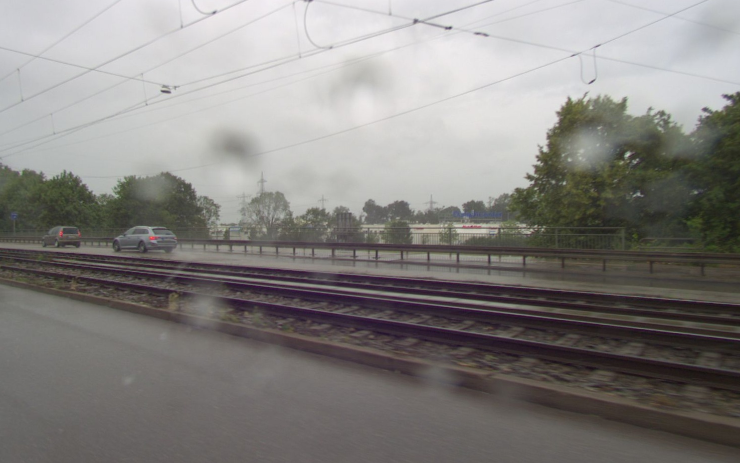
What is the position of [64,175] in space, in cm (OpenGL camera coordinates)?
(-4516, 797, -6993)

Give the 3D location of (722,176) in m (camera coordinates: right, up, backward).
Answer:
(13.79, 2.11, -21.08)

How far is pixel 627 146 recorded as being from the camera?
26426 millimetres

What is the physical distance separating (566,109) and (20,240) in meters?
63.7

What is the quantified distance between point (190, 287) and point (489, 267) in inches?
483

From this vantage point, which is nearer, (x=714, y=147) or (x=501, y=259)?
(x=501, y=259)

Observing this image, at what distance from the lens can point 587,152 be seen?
25.0m

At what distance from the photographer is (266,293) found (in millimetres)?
10532

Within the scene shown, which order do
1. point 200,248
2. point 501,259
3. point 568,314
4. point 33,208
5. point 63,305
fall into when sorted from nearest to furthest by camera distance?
point 568,314 < point 63,305 < point 501,259 < point 200,248 < point 33,208

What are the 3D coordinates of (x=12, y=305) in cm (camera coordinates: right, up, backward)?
(-727, -148, -958)

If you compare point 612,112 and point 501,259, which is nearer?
point 501,259

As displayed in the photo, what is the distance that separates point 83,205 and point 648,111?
71327mm

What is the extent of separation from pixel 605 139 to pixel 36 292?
23073 millimetres

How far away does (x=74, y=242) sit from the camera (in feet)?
116

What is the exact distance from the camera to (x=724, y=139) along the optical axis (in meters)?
20.2

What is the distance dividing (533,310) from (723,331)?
241cm

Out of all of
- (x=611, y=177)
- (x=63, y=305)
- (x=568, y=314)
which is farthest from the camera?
(x=611, y=177)

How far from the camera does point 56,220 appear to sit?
206ft

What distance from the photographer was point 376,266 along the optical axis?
21975 millimetres

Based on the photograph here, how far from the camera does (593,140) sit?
24053 mm

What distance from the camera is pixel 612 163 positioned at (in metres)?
23.3

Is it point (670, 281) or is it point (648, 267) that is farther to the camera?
point (648, 267)

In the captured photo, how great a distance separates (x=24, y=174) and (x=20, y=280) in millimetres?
75197
